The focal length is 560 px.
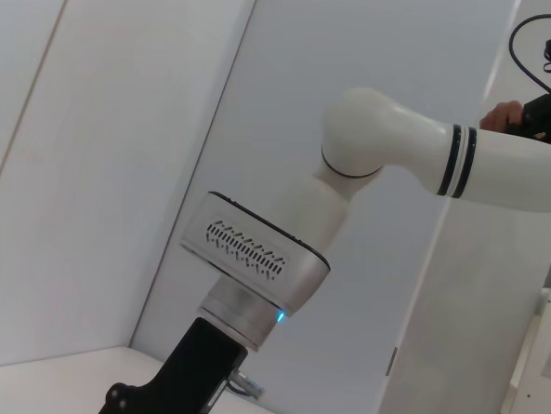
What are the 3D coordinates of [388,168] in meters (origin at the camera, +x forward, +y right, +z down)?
(0.851, 0.170, -0.057)

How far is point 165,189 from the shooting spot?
855 millimetres

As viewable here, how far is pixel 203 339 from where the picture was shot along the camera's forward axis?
0.423 meters

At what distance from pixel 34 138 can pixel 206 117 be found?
1.193 ft

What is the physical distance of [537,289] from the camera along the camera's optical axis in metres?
1.748

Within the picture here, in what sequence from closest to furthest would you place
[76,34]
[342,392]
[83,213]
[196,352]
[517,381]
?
[196,352] < [76,34] < [83,213] < [342,392] < [517,381]

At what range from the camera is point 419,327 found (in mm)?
1796

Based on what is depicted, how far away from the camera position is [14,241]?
59.1 centimetres

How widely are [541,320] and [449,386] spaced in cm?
34.3

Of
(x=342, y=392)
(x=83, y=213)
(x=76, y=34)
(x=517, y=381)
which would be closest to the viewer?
(x=76, y=34)

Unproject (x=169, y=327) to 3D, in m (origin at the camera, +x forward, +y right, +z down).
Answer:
(0.899, -0.168, 0.190)

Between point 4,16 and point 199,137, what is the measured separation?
0.432m

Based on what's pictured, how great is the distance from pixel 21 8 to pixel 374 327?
0.605 metres

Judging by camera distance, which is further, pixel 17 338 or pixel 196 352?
pixel 17 338

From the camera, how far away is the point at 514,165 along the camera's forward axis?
1.487ft

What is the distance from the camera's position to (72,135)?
24.47 inches

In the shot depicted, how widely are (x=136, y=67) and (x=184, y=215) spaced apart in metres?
0.294

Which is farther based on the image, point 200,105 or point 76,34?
point 200,105

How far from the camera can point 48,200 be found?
24.45 inches

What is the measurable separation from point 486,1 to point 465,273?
1105 millimetres

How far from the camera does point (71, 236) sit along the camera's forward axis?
2.225 feet

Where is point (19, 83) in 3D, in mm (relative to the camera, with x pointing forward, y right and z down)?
(528, -236, -114)
